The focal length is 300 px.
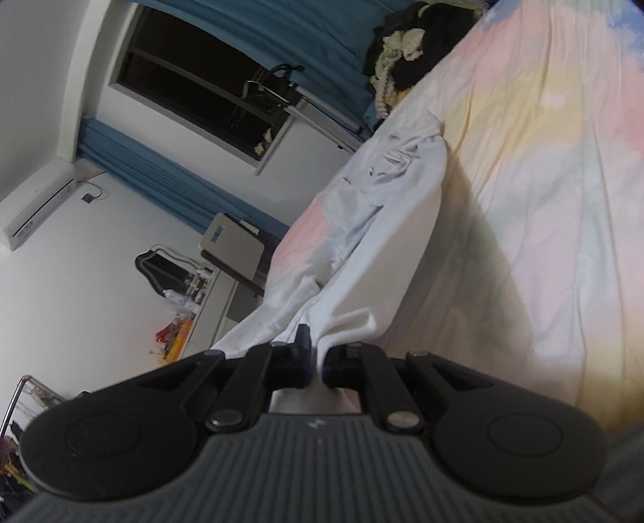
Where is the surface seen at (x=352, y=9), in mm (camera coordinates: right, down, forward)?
(217, -1397, 1232)

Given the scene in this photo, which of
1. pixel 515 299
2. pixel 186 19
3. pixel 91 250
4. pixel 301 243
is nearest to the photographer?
pixel 515 299

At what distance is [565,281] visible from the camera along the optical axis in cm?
19.0

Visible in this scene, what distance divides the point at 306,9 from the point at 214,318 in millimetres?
1832

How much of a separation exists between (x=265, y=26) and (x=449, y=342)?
180.1 cm

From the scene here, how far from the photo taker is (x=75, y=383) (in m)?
1.154

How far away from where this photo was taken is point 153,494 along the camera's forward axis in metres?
0.035

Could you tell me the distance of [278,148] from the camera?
193.8 cm

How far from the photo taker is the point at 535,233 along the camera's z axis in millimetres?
246

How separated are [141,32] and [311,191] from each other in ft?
5.981

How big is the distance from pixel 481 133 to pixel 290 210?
6.367 ft

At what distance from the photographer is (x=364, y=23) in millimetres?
1290

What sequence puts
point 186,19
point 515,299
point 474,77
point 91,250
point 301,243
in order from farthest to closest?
1. point 91,250
2. point 186,19
3. point 301,243
4. point 474,77
5. point 515,299

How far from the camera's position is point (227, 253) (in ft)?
5.004

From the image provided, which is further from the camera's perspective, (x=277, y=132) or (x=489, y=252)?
(x=277, y=132)

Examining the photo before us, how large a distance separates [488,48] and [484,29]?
132mm

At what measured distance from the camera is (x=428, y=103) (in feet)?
2.010

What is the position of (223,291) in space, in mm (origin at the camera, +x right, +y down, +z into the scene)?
(-540, 190, 1748)

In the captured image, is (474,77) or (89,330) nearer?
(474,77)

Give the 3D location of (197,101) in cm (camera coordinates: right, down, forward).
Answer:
(-84.0, -113.9, 184.5)

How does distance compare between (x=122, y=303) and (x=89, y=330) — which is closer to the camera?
(x=89, y=330)

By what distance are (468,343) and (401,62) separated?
4.439ft

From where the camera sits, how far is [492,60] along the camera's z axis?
418 mm
